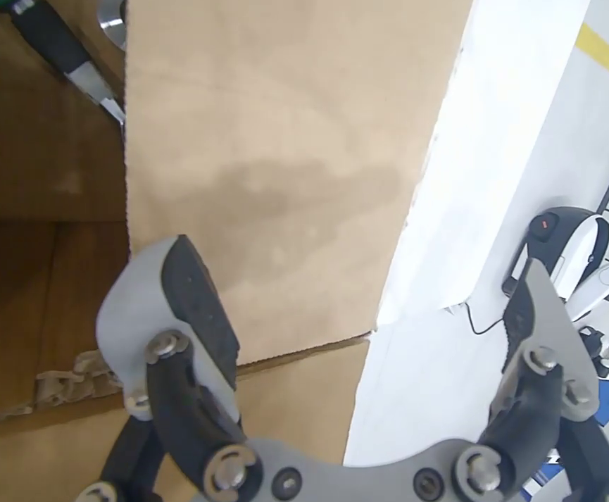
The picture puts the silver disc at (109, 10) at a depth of 16.6 cm.
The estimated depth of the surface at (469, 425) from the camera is 310.3 cm.
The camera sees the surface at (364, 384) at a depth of 172.7 cm.
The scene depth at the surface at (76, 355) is 15.3 cm.
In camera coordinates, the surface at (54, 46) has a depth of 19.0 cm.
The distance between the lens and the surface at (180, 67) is 9.8 cm.
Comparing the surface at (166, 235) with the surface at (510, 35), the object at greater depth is the surface at (510, 35).
